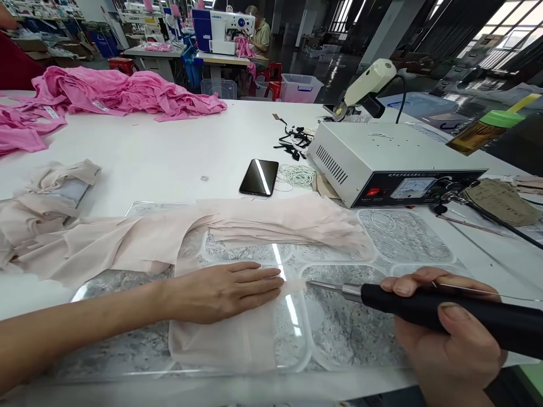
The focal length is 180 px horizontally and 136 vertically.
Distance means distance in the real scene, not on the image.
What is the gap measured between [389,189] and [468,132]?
448mm

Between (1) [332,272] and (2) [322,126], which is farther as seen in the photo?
(2) [322,126]

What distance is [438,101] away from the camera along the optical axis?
1443 mm

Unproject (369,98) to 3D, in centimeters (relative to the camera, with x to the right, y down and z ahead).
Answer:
(33.6, -48.6, 66.0)

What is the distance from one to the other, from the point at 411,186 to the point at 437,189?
0.09m

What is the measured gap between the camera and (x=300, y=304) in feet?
0.82

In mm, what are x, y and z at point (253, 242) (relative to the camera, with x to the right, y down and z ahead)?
(-32, 90, 301)

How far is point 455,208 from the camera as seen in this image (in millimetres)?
496

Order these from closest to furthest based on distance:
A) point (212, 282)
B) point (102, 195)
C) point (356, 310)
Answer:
point (212, 282) < point (356, 310) < point (102, 195)

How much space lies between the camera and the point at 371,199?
400 mm

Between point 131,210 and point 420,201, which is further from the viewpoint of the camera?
point 420,201

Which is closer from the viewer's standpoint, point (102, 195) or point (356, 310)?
point (356, 310)

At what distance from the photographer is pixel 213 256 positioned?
0.898ft

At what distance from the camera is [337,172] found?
17.25 inches

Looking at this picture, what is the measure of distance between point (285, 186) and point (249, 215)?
6.72 inches

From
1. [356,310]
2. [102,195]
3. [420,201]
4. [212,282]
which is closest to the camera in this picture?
[212,282]

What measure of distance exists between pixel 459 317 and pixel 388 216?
30.0 cm

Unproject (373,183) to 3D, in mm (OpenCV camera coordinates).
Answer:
(194, -51, 366)

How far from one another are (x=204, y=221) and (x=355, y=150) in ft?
1.17

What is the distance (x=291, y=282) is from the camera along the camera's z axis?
0.27 metres

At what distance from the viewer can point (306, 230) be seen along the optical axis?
30.8 cm

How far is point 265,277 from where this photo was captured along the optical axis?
9.40 inches

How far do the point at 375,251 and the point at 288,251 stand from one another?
164 mm
